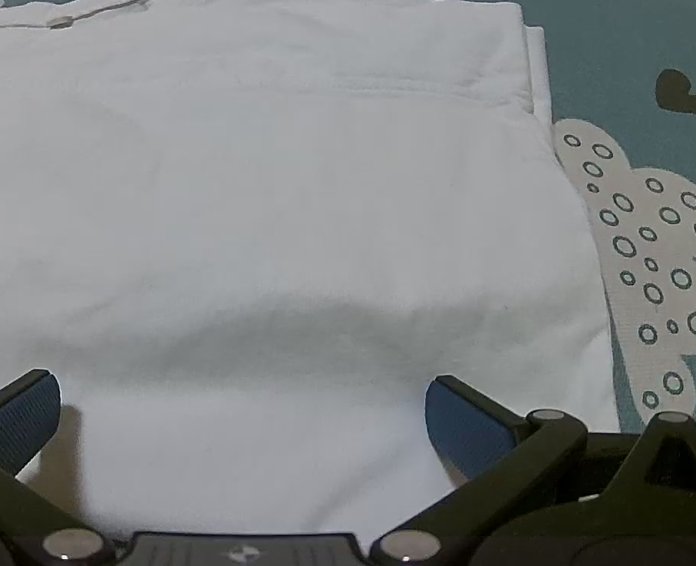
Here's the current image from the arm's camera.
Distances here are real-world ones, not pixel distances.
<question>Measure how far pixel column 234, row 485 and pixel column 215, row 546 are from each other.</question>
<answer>The real-world distance between pixel column 234, row 485 and pixel column 215, row 546 is approximately 0.086m.</answer>
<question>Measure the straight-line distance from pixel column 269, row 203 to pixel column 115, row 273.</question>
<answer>The Euclidean distance from pixel column 269, row 203 to pixel column 115, row 273 measures 0.055m.</answer>
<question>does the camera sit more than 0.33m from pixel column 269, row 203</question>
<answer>No.</answer>
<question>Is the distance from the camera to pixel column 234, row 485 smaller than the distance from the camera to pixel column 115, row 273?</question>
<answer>Yes.</answer>
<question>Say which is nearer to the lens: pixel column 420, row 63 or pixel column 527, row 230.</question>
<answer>Of pixel column 420, row 63 and pixel column 527, row 230, the camera is closer to pixel column 527, row 230.</answer>
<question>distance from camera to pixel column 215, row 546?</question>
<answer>Along the camera's viewing axis, pixel column 215, row 546 is 0.060m out.</answer>
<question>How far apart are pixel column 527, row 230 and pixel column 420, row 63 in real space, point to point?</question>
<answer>Pixel column 420, row 63 lies at a distance from pixel column 527, row 230 of about 0.093m.</answer>
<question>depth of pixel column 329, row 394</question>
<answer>Pixel column 329, row 394 appears at a camera distance of 0.156m.</answer>
